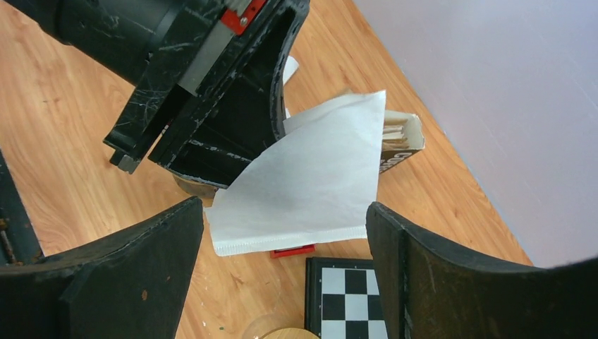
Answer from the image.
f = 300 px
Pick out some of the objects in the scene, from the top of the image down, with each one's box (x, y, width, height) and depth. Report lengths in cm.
small cardboard box: [379, 110, 46, 63]; 46.0 cm
small red box: [270, 244, 45, 14]; 45.9 cm
black and white checkerboard: [305, 258, 82, 81]; 44.3 cm

